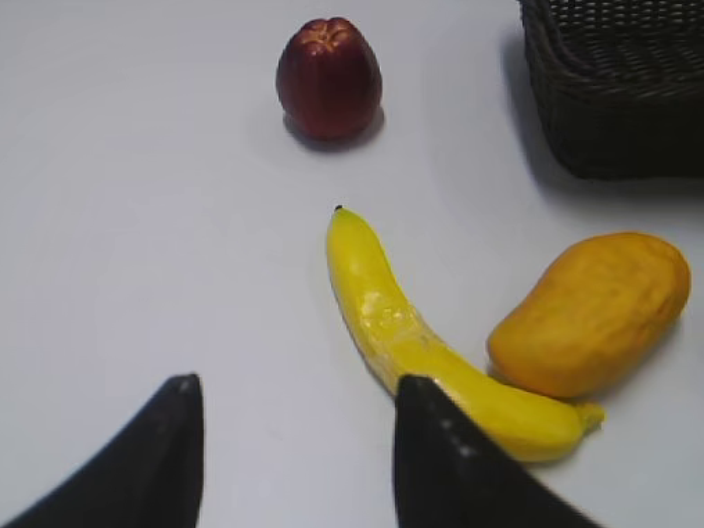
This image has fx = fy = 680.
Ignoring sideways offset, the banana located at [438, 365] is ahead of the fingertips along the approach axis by twenty-one centimetres.
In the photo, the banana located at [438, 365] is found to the right of the gripper.
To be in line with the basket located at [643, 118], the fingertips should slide twenty-one centimetres to the right.
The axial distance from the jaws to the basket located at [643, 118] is thirty-one centimetres.
